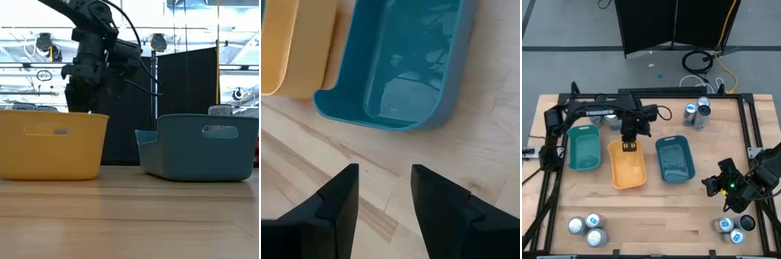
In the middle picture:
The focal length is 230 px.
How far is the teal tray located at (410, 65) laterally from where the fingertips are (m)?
Right: 0.045 meters
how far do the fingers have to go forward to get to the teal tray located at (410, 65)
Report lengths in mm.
Approximately 195 millimeters
